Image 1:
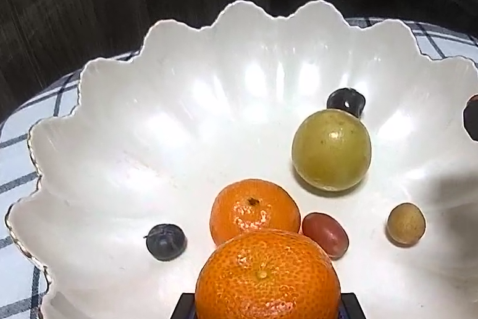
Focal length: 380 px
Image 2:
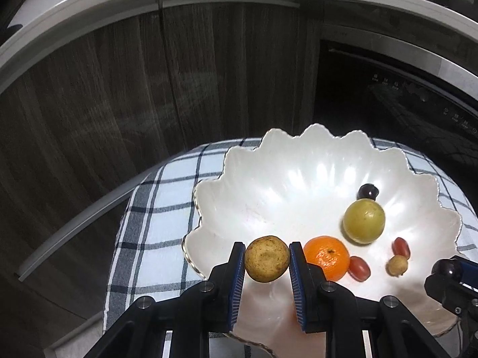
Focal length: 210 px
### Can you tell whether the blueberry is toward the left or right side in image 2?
right

